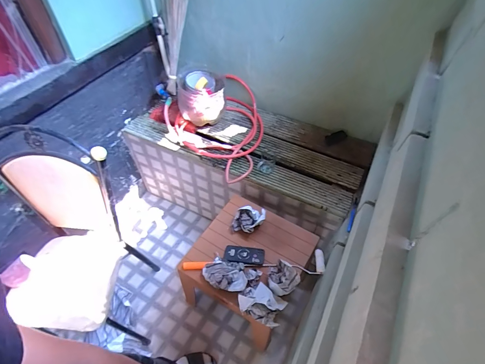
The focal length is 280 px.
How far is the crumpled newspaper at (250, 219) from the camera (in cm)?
123.7
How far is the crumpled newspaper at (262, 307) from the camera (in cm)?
102.8
